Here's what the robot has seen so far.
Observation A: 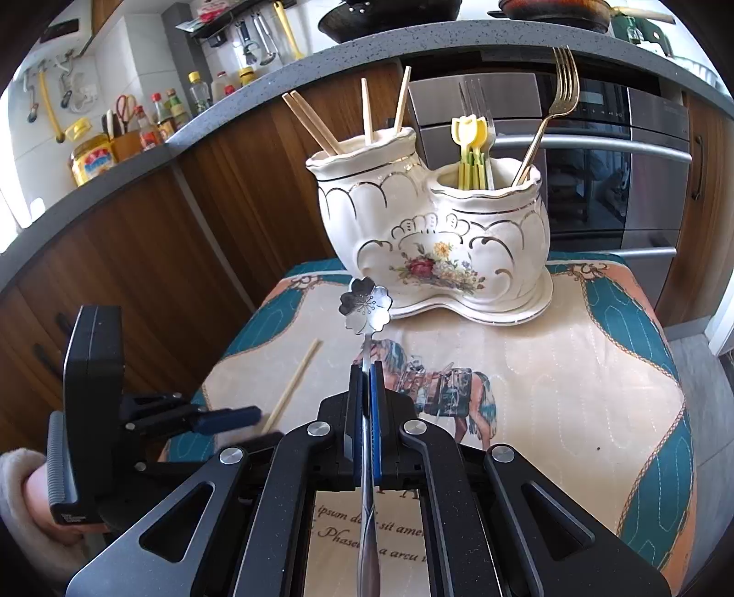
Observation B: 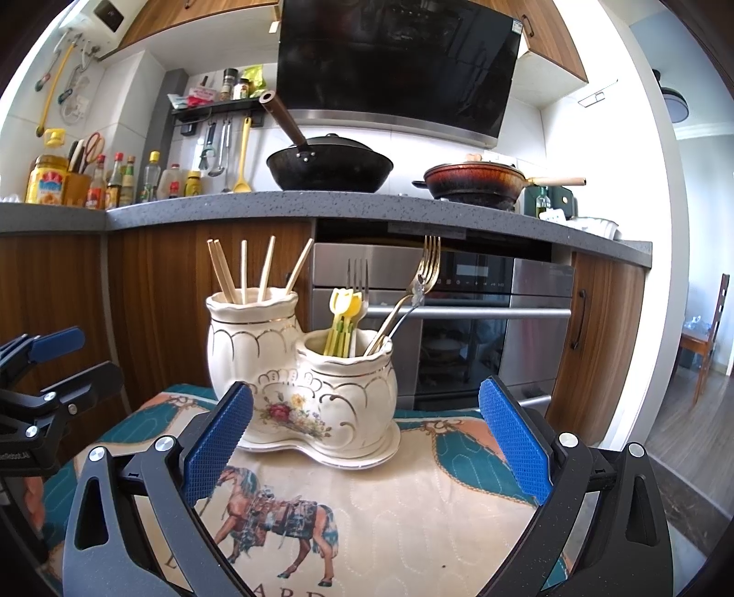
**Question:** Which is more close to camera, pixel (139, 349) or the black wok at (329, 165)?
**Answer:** That's pixel (139, 349).

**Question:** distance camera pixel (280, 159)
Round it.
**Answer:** 24 inches from the camera.

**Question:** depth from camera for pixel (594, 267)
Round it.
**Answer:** Pixel (594, 267) sits about 22 inches away.

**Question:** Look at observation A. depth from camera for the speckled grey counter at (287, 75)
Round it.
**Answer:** 12 inches, roughly.

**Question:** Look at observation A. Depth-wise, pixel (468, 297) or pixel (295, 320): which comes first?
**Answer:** Going with pixel (468, 297).

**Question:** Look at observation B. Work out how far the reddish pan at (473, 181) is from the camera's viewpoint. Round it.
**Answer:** Maybe 27 inches.

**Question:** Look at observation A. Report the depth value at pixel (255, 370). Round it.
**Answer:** 10 inches, roughly.

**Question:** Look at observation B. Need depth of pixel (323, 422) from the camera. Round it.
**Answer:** I'd estimate 8 inches.

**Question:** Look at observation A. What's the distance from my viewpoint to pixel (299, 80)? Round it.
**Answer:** Approximately 12 inches.

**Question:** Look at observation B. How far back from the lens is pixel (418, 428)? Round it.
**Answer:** Approximately 11 inches.

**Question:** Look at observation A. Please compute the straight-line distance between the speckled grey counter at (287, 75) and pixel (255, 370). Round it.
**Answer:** Close to 16 inches.

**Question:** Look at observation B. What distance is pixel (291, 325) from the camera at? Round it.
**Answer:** The depth is 9 inches.

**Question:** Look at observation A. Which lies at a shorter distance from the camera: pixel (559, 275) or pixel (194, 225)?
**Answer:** Should be pixel (559, 275).

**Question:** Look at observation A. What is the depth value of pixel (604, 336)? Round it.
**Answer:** I'd say 6 inches.

